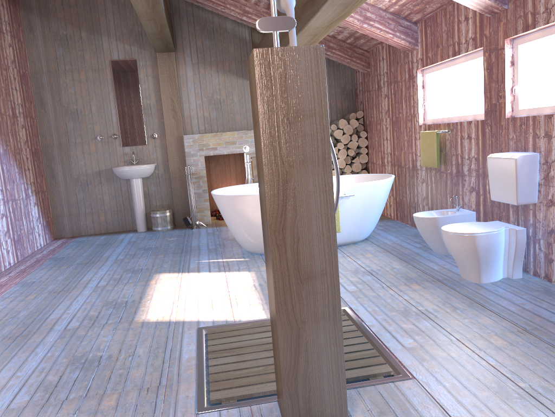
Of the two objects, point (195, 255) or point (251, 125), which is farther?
point (251, 125)

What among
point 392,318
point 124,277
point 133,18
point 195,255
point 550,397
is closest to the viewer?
point 550,397

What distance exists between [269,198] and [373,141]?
5.23 meters

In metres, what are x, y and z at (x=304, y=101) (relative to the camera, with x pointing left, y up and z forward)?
(-0.10, 0.38, 1.74)

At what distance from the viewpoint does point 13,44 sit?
6.08 meters

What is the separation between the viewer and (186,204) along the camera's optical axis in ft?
23.1

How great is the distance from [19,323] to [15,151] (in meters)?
3.08

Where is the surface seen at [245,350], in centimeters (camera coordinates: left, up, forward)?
(18, -79, 268)

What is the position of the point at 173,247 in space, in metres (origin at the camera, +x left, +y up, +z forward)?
(1.20, -0.46, 5.58)

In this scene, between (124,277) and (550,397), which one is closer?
(550,397)

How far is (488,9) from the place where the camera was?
3.64 m

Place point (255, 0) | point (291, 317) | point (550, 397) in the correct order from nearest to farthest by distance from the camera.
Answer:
point (291, 317) → point (550, 397) → point (255, 0)

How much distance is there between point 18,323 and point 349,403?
256cm

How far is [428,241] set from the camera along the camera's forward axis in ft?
14.2

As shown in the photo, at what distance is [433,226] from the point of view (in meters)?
4.20

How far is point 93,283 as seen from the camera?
14.2 feet

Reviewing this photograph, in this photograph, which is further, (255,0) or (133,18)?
(133,18)

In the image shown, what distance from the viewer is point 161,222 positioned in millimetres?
6707

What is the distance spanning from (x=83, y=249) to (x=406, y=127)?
416cm

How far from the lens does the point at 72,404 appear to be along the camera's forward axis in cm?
227

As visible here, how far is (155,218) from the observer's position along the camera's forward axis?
22.0 ft

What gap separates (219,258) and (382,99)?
9.92 ft

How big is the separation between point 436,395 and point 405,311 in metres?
0.99
